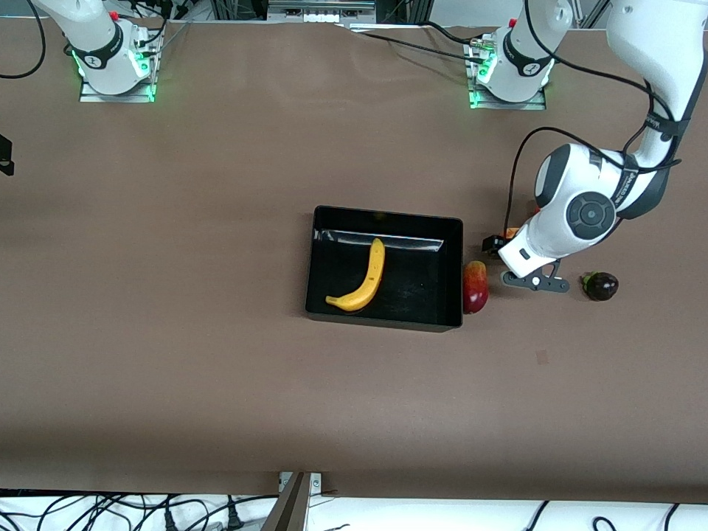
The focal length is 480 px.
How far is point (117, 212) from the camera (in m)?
1.16
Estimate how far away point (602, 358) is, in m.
1.05
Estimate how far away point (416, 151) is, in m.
1.21
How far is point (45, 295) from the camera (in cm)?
109.0
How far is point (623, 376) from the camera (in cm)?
103.2
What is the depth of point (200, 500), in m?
0.96
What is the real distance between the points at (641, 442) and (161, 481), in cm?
98.6
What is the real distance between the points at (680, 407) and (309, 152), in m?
0.99
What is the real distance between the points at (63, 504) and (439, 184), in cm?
107.7
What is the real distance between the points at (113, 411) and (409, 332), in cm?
65.4
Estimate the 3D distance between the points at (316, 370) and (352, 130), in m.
0.61
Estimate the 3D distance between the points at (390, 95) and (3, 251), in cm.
102.7
